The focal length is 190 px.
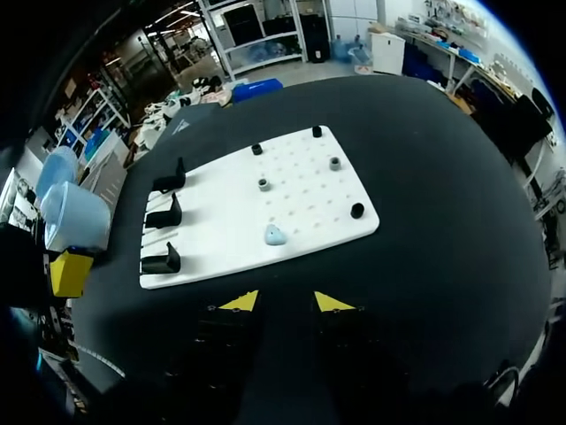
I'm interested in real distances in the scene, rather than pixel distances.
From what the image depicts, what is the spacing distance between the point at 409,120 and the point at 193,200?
34.6 centimetres

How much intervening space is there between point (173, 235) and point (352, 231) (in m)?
0.205

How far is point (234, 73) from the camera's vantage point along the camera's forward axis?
2.118m

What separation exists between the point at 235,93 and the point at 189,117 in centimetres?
61.5

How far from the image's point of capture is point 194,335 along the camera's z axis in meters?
0.155

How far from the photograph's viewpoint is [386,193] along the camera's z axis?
0.179m

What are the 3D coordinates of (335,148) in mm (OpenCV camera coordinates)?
(59, -90, 208)

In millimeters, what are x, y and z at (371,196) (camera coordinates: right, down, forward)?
(89, -28, 181)

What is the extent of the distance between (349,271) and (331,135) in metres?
0.169

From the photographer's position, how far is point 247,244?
179 mm

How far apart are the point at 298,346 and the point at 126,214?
1.198ft

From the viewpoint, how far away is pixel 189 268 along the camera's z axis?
0.590 feet

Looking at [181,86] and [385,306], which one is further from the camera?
[181,86]

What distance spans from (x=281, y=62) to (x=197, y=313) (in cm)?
346.0

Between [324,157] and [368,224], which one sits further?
[324,157]

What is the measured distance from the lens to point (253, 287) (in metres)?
0.167

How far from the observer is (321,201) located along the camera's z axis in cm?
18.2

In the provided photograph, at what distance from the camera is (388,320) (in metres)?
0.131

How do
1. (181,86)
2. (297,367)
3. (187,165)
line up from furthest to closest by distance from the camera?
(181,86) → (187,165) → (297,367)

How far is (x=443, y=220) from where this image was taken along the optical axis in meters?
0.154

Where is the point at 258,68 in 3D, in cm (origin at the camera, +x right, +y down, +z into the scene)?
(-46.4, -252.7, 227.7)

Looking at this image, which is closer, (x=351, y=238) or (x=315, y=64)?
(x=351, y=238)

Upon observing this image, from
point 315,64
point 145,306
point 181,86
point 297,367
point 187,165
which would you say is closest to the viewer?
point 297,367
